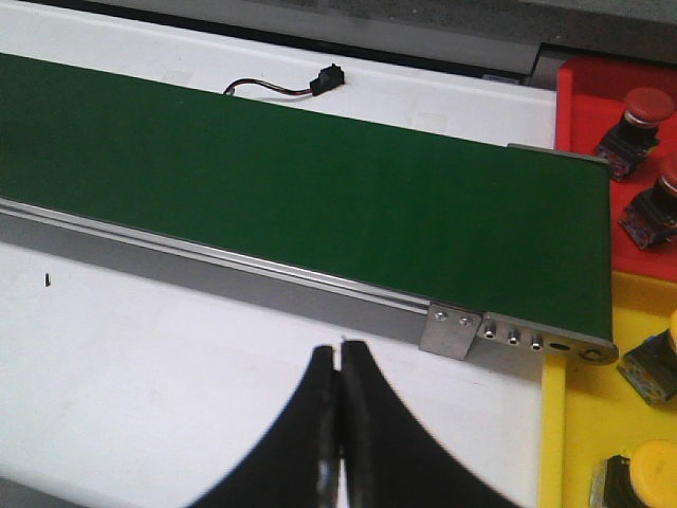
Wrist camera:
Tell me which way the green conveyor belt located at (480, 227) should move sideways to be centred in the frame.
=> left
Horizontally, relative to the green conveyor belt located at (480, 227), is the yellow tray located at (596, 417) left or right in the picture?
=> right
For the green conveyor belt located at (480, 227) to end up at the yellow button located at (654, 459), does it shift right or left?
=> right
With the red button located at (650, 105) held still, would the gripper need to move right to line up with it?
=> yes
